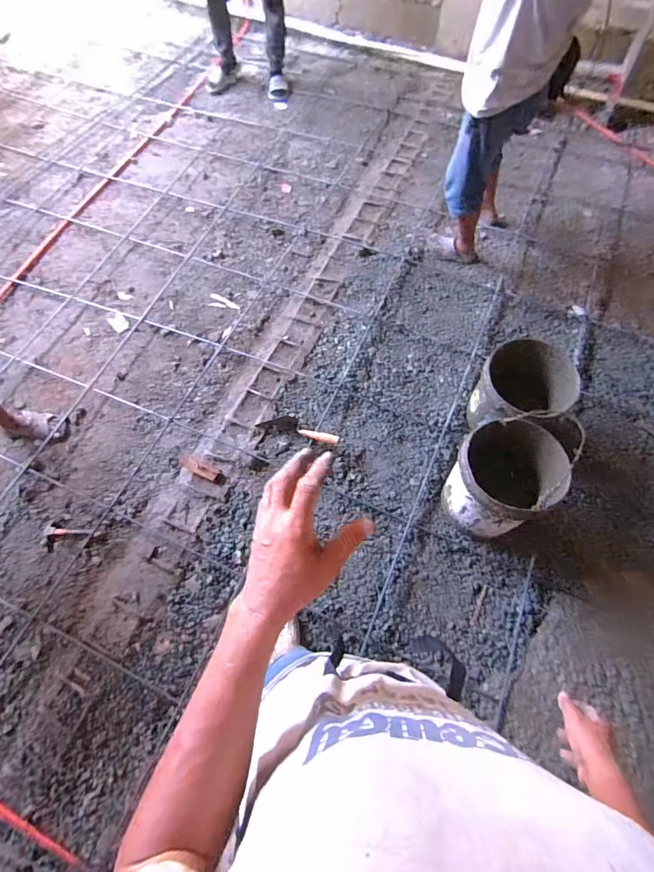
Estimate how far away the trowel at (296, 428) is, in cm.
160.6
